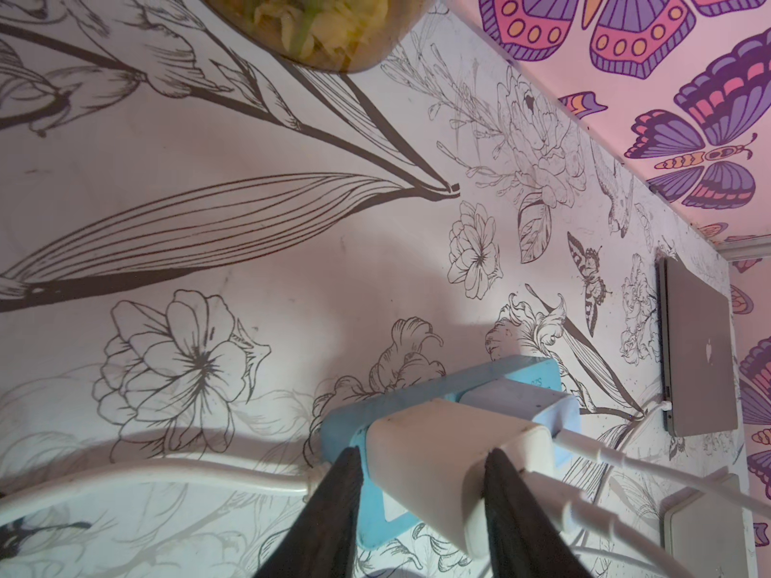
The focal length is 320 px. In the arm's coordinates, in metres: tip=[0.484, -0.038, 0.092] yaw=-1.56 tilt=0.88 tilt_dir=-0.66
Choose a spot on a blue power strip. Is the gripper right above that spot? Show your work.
Blue power strip: at (344, 428)
Going straight down, the gripper lands at: (345, 428)
Error right in the picture ≈ 0.000 m
Error up in the picture ≈ 0.000 m
Picture right, in the arm's axes = (cos(yaw), sin(yaw)) = (cos(-1.56), sin(-1.56)) = (0.011, -1.000)
Picture up, in the arm's axes = (-sin(yaw), cos(yaw)) = (1.000, 0.011)
Move = error right × picture right + error up × picture up = 0.000 × (0.011, -1.000) + 0.000 × (1.000, 0.011) = (0.000, 0.000) m
Target = tip + move = (0.484, -0.038) + (0.000, 0.000) = (0.484, -0.038) m
Length of the move = √(0.000² + 0.000²) = 0.000 m
Lined up (within 0.02 m)? 0.000 < 0.02, so yes
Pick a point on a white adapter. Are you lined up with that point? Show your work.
White adapter: at (431, 444)
Going straight down, the gripper lands at: (345, 428)
Error right in the picture ≈ 0.010 m
Error up in the picture ≈ 0.003 m
Picture right, in the arm's axes = (cos(yaw), sin(yaw)) = (cos(-1.56), sin(-1.56)) = (0.011, -1.000)
Picture up, in the arm's axes = (-sin(yaw), cos(yaw)) = (1.000, 0.011)
Move = error right × picture right + error up × picture up = 0.010 × (0.011, -1.000) + 0.003 × (1.000, 0.011) = (0.003, -0.010) m
Target = tip + move = (0.484, -0.038) + (0.003, -0.010) = (0.487, -0.048) m
Length of the move = √(0.003² + (-0.010)²) = 0.010 m
Lined up (within 0.02 m)? 0.010 < 0.02, so yes
